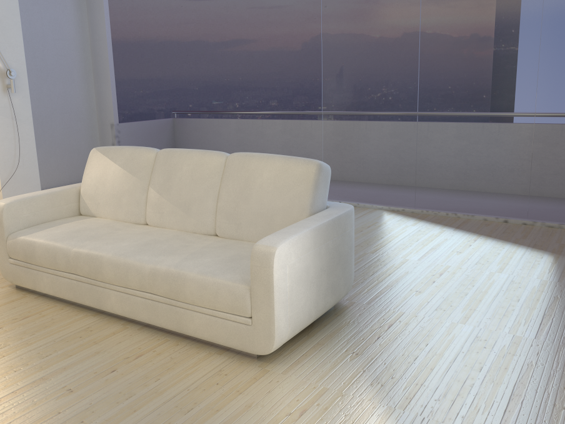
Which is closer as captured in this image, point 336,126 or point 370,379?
point 370,379

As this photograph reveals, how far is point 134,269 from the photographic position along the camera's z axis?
9.42ft

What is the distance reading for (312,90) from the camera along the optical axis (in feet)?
35.8

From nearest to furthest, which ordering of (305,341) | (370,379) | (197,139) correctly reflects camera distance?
(370,379) < (305,341) < (197,139)

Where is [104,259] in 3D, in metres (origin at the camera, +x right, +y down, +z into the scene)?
(-0.96, 0.26, 2.99)

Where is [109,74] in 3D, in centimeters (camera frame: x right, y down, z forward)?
(-224, -178, 713)

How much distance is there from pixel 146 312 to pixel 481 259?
2346 millimetres

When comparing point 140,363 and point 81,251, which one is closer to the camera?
point 140,363

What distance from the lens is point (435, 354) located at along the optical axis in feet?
8.49

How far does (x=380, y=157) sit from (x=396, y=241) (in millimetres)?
1277

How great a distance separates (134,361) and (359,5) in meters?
3.98

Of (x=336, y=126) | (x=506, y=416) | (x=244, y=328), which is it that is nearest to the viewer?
(x=506, y=416)

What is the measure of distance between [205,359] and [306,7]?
9212mm

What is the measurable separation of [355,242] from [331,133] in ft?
5.31

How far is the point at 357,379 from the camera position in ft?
7.85

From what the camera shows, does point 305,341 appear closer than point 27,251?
Yes

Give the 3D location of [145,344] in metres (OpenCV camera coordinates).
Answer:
(-0.68, 0.66, 2.75)

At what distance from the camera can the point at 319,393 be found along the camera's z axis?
2289 millimetres

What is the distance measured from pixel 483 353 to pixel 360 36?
3.54 metres

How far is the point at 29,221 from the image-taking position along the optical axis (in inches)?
142

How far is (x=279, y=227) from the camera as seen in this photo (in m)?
3.00

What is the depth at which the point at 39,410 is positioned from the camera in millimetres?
2210

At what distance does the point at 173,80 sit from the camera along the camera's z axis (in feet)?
34.4
